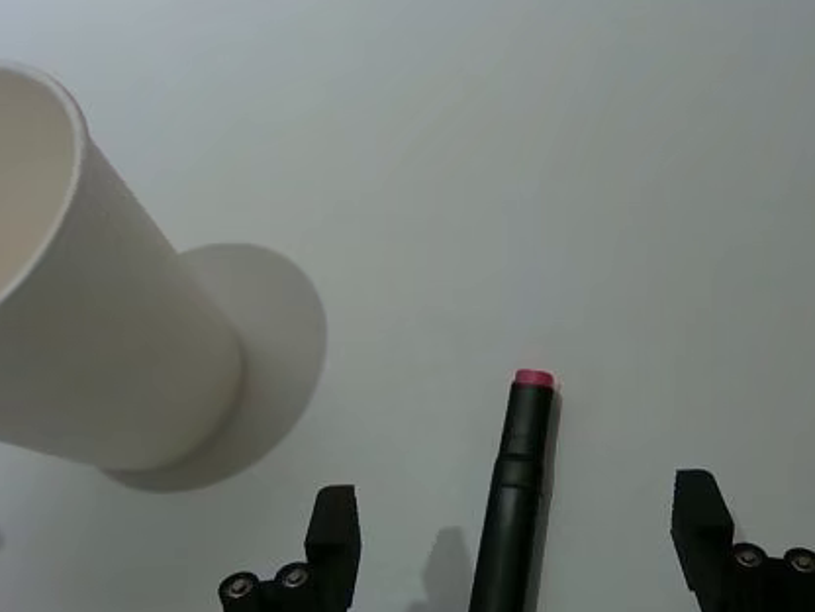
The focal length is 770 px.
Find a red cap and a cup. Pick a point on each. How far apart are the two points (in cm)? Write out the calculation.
Red cap: pixel (529, 377), depth: about 24.5 cm
Cup: pixel (46, 324), depth: about 16.9 cm
Gap across the image: about 11.2 cm
Depth gap = 24.5 - 16.9 = 7.6 cm
Total distance = sqrt(gap across the image^2 + depth gap^2) = sqrt(11.2^2 + 7.6^2) = 13.5 cm
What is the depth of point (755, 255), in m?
0.271
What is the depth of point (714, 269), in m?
0.271
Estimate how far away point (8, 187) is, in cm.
22.3
